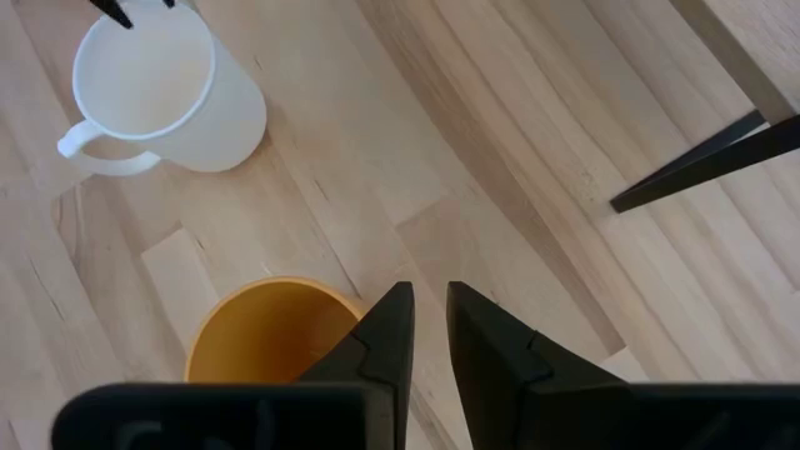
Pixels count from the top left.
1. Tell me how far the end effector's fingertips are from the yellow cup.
I'd put it at 15.9 cm.
